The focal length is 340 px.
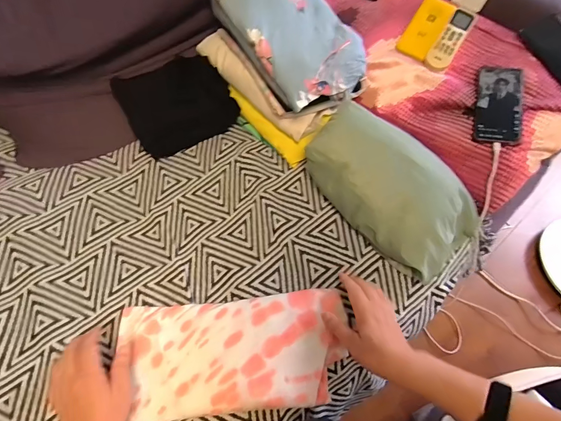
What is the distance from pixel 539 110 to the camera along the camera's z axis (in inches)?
23.36

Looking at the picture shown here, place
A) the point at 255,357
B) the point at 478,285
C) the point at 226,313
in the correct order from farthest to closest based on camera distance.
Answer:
the point at 478,285, the point at 226,313, the point at 255,357

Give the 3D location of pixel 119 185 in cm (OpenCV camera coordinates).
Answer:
(-32.5, -5.1, 67.8)

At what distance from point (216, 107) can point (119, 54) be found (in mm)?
220

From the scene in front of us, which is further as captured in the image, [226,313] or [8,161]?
[8,161]

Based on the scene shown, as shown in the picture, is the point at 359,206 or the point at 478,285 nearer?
the point at 359,206

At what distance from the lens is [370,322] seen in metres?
0.458

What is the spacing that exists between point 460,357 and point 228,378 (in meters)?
0.754

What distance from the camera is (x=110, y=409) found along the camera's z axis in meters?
0.428

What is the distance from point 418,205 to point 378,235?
81 mm

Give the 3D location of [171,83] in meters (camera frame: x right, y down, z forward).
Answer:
(-0.230, -0.268, 0.709)

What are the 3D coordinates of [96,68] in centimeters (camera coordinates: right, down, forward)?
(-37.4, -28.9, 68.8)

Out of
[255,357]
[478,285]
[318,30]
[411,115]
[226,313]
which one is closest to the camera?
[255,357]

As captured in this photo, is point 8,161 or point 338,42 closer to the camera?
point 338,42

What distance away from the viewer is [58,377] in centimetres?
44.7

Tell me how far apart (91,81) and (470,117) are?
0.744 meters

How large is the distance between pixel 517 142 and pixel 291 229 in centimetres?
42.2

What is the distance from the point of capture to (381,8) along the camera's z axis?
73.0cm

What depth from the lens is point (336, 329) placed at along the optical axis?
48.1 centimetres

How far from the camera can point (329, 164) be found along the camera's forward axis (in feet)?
1.878

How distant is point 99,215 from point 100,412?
1.149ft

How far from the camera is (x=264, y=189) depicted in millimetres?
665

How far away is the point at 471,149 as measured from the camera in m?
0.600
